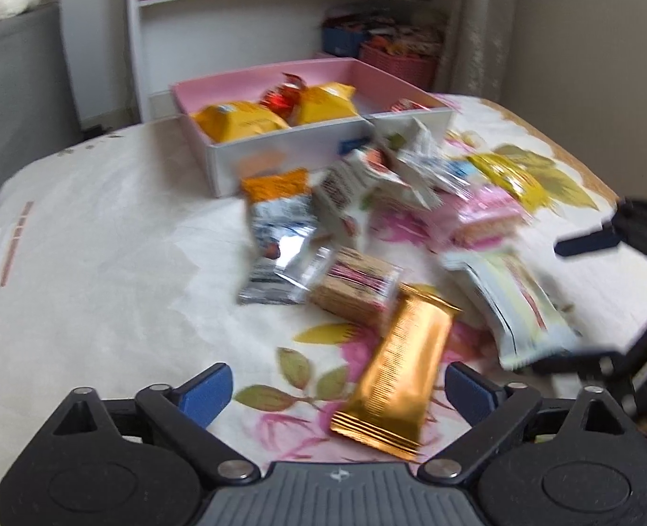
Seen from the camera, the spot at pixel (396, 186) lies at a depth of 213 mm.
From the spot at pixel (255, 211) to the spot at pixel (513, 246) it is 200 mm.
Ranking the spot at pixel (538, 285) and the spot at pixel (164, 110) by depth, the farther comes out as the spot at pixel (164, 110).
